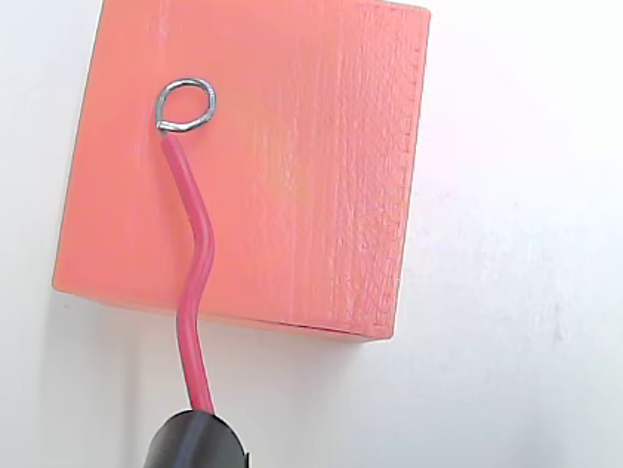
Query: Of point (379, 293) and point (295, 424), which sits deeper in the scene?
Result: Point (295, 424).
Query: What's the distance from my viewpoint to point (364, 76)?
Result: Approx. 5.8 inches.
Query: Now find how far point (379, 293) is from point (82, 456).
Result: Approx. 2.9 inches.
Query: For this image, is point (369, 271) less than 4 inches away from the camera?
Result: No.
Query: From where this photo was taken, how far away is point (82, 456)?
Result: Approx. 7.2 inches.
